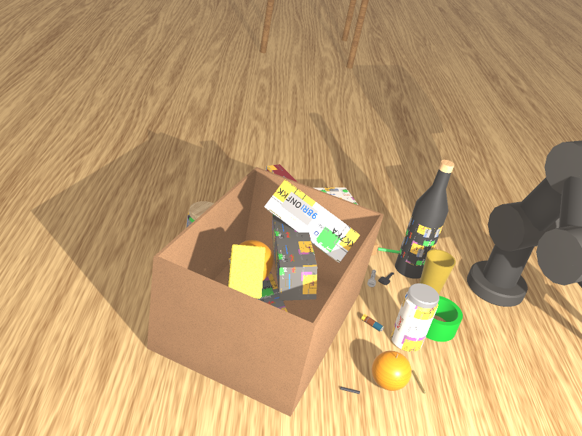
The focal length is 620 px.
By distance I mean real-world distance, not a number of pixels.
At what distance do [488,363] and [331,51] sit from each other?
74.10 inches

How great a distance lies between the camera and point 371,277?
146.7 cm

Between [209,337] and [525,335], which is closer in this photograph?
[209,337]

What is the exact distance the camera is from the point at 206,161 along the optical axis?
1808 mm

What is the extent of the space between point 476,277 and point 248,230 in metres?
0.56

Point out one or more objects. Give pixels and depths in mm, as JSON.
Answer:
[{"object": "bottle", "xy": [425, 224], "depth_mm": 1428}, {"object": "box", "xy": [294, 262], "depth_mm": 1123}, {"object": "jar", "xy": [415, 317], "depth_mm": 1240}]

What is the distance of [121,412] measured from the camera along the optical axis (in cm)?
105.1

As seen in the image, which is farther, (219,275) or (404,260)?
(404,260)

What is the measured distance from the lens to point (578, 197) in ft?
3.95

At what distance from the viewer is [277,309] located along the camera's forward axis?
3.294 ft

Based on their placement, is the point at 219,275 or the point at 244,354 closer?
the point at 244,354

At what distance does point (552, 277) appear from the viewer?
1.19 meters

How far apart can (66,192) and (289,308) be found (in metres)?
0.65

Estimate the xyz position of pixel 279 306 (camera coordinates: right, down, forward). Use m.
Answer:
(-0.020, 0.160, 1.128)

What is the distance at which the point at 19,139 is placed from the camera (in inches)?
68.03

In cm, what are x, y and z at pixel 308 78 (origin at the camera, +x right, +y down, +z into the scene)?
(6.9, -56.4, 251.5)

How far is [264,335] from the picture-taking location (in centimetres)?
103.9

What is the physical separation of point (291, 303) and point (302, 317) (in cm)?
4.6
